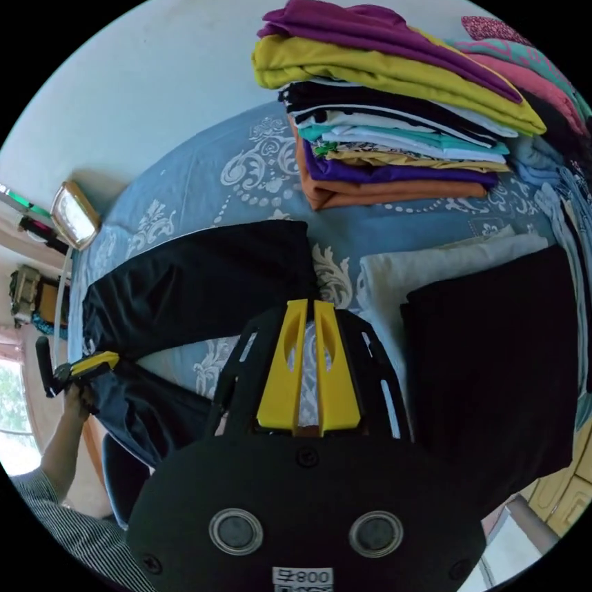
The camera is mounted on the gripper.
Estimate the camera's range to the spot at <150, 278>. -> about 399 millimeters
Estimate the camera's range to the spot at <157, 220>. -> about 464 millimeters
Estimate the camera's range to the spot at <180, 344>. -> about 329 millimeters
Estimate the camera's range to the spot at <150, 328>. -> about 359 millimeters
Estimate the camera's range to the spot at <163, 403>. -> about 307 millimeters
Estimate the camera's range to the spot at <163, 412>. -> about 301 millimeters
